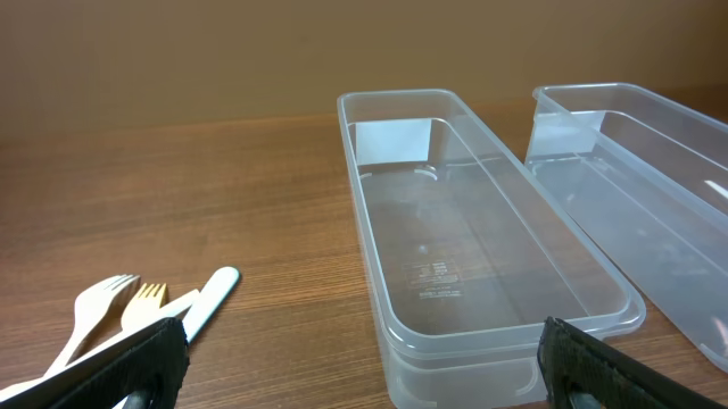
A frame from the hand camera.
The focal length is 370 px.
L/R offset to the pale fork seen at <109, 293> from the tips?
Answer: 20.3cm to the left.
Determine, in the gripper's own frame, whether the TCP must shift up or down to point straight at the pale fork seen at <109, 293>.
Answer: Down.
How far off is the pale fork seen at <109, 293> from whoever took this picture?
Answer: 29.2cm.
